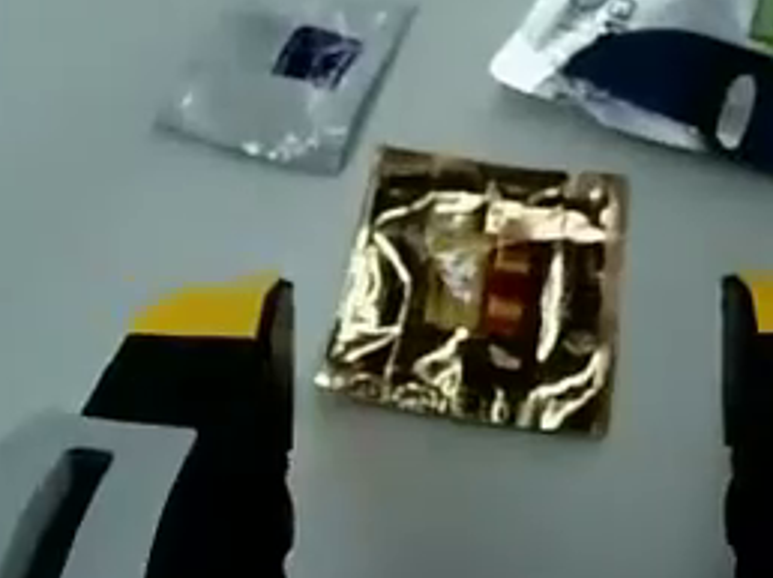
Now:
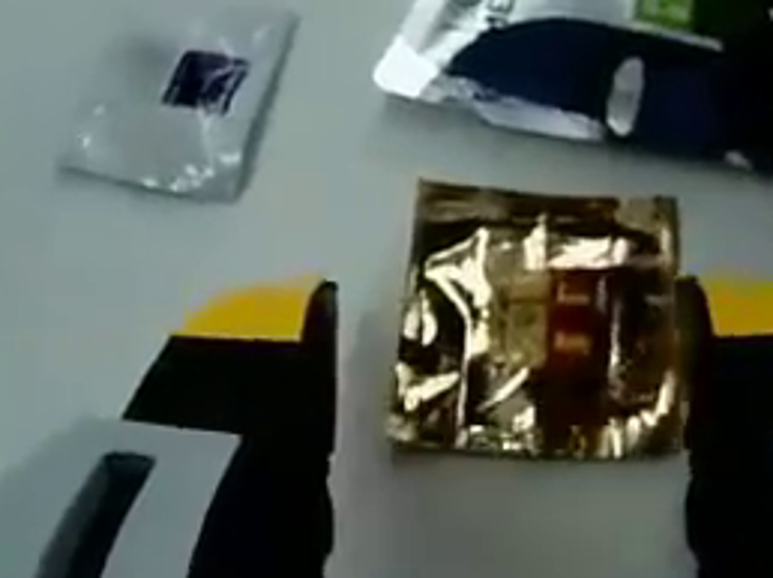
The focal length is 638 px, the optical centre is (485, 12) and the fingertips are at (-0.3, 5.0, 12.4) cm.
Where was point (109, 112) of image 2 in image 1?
[214, 77]
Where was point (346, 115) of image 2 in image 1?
[458, 101]
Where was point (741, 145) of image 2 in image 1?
out of view
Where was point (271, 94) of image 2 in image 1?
[382, 75]
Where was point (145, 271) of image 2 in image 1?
[233, 232]
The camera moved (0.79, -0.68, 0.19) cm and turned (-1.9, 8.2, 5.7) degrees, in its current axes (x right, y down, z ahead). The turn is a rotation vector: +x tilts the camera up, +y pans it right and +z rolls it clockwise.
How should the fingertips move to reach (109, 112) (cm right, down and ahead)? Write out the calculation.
In image 1: (214, 77)
Lens distortion: too large to triangulate
Depth ≈ 16.7 cm
Right of the camera ≈ -11.4 cm
Down from the camera ≈ 3.0 cm
Offset = (right, down, depth) - fingertips = (-11.4, 3.0, 16.7) - (-0.3, 5.0, 12.4) = (-11.1, -2.0, 4.3) cm
Between the fingers? no
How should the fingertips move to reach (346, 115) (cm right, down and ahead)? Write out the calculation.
In image 1: (458, 101)
Lens distortion: too large to triangulate
Depth ≈ 16.7 cm
Right of the camera = (x - centre x) × depth / focal length = (346 - 485) × 16.7 / 638 = -3.6 cm
Down from the camera = (y - centre y) × depth / focal length = (115 - 12) × 16.7 / 638 = 2.7 cm
Offset = (right, down, depth) - fingertips = (-3.6, 2.7, 16.7) - (-0.3, 5.0, 12.4) = (-3.3, -2.3, 4.3) cm
Between the fingers? no
